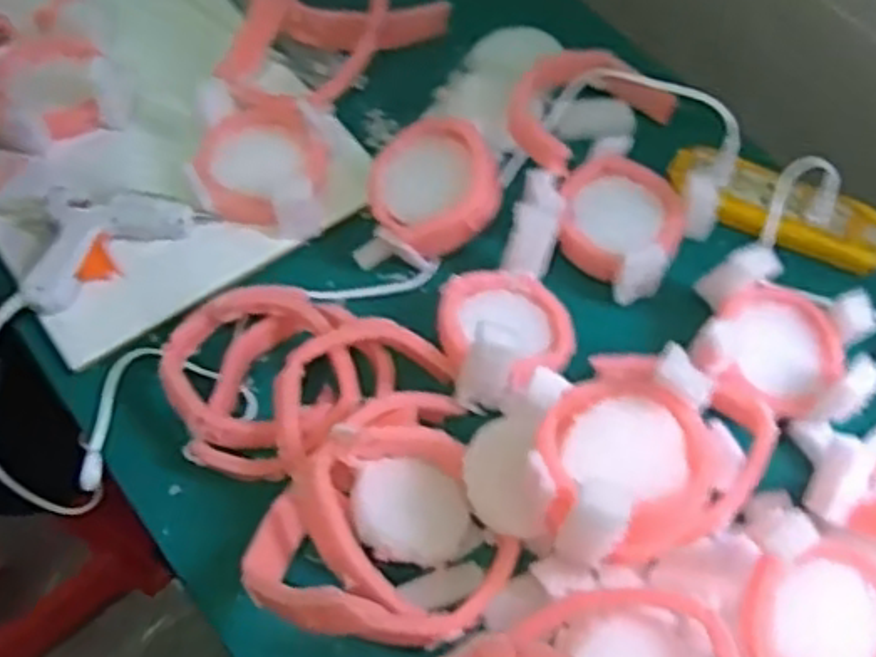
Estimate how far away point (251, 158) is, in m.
0.769
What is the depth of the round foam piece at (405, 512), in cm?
63.1
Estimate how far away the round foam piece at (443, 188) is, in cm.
74.0
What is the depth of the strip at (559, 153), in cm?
79.6
